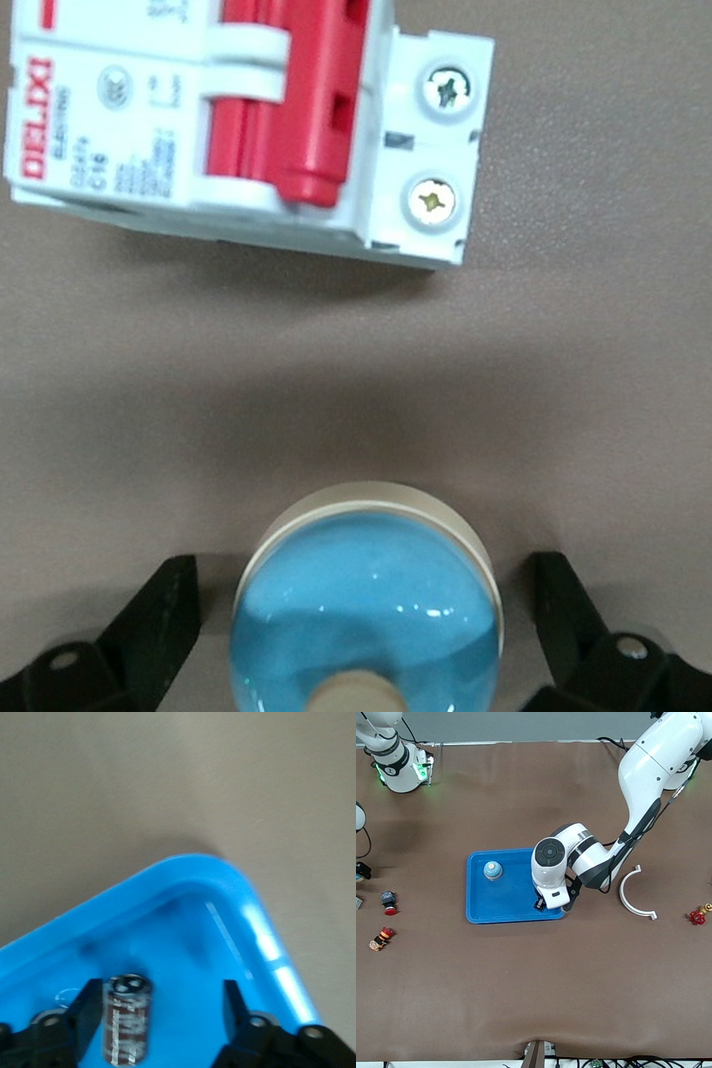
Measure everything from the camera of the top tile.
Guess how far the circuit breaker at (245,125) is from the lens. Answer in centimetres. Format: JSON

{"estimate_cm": 7.0}

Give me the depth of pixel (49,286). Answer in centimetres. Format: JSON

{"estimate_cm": 14.2}

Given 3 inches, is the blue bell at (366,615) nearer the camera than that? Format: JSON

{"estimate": false}

